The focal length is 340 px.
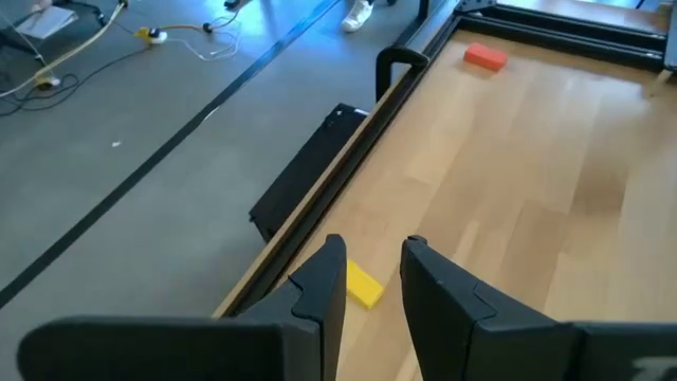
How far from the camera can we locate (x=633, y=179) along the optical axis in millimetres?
403

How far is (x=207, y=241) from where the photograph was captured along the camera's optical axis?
1.333 metres

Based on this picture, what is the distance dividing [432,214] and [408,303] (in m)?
0.315

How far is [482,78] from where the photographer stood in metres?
0.532

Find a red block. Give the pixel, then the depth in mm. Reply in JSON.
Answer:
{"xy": [487, 57], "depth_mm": 538}

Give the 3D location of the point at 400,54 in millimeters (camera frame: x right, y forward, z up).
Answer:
(90, 525, 215)

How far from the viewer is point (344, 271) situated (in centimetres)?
9.3

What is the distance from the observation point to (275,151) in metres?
1.603

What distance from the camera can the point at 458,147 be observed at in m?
0.453

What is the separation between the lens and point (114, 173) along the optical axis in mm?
1591

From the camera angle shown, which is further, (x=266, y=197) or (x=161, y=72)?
(x=161, y=72)

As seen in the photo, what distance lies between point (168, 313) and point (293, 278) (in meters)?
1.297

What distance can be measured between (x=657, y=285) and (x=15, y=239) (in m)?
1.967

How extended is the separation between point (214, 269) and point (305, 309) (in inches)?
51.36

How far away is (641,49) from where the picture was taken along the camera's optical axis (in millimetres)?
526

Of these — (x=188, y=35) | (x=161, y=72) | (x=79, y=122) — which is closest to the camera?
(x=79, y=122)

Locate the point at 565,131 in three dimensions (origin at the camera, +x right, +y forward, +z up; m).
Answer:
(0.300, 0.456, 0.084)

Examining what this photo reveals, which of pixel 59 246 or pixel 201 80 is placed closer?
pixel 59 246
